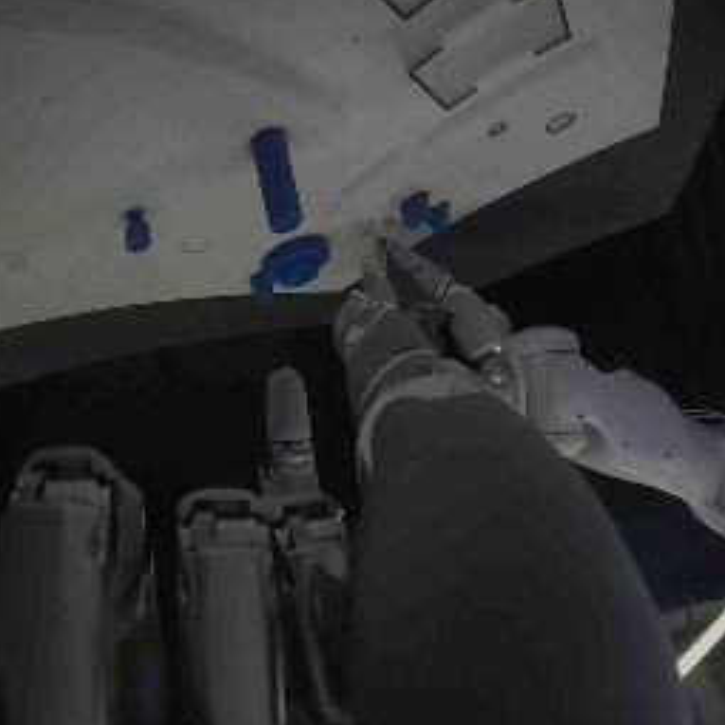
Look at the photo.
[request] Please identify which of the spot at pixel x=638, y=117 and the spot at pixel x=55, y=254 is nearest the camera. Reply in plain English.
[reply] The spot at pixel x=55, y=254 is nearer.
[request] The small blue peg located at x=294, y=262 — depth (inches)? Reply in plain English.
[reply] The small blue peg located at x=294, y=262 sits about 12.7 inches away.
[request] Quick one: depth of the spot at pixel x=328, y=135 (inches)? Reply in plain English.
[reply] Estimated at 7.3 inches.
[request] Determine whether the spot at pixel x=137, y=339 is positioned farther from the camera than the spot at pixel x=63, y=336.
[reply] Yes
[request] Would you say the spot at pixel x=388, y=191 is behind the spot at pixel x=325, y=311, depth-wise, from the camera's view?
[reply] No
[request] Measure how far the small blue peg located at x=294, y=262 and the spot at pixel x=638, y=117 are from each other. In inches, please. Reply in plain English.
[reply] approx 12.0 inches
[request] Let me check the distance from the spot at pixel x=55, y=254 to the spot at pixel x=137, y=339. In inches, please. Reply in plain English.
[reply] That's roughly 8.0 inches.
